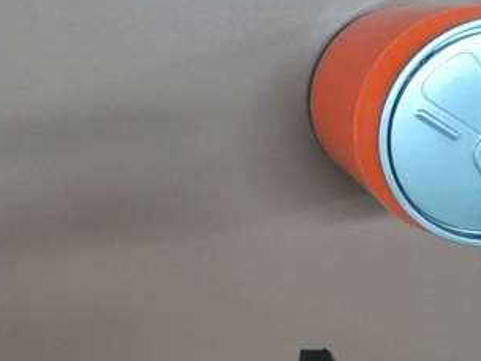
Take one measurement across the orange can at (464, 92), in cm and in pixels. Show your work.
Physical size ~ 16.9 cm
Edge pixels: (464, 5), (464, 241)
Size in the image = 241 - 5 = 236 px
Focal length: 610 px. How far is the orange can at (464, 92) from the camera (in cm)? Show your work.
Distance = focal length * physical size / size in the image = 610 * 16.9 / 236 = 43.7 cm
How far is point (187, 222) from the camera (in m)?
0.66
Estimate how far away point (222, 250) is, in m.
0.66
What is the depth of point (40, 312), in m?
0.68
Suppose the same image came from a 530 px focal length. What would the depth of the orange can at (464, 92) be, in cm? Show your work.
Distance = focal length * physical size / size in the image = 530 * 16.9 / 236 = 38.0 cm
